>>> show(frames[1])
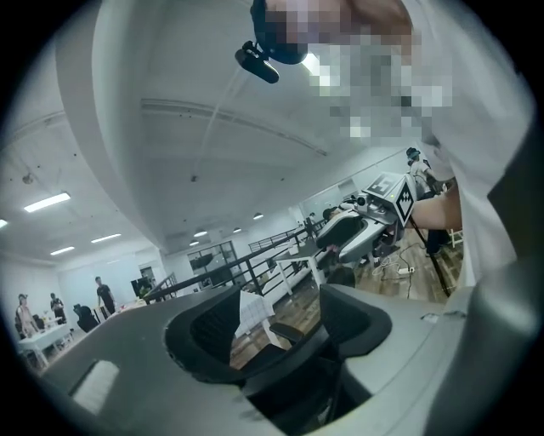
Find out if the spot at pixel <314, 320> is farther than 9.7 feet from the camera No
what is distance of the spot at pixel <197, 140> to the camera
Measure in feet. 7.1 feet
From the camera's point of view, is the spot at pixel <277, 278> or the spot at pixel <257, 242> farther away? The spot at pixel <257, 242>
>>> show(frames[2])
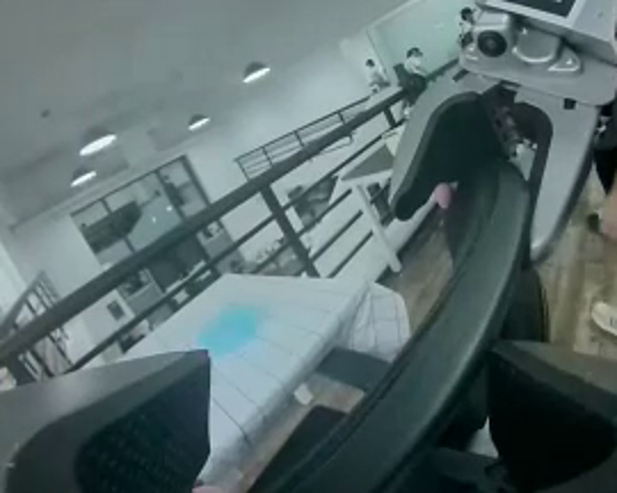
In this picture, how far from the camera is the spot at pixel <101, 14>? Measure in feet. 9.4 feet
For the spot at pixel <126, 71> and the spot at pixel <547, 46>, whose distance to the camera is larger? The spot at pixel <126, 71>
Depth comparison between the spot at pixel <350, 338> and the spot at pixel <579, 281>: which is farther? The spot at pixel <579, 281>
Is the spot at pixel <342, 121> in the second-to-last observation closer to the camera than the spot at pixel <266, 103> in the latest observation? Yes
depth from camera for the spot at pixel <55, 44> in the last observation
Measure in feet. 9.4 feet
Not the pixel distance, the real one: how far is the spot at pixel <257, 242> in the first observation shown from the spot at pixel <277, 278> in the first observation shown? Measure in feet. 13.6 feet
